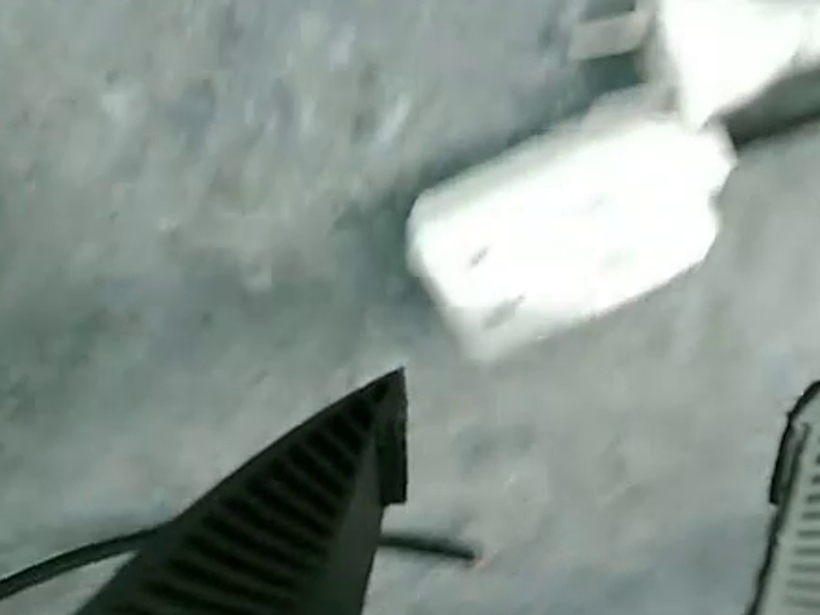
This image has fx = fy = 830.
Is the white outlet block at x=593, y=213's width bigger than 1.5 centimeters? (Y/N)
Y
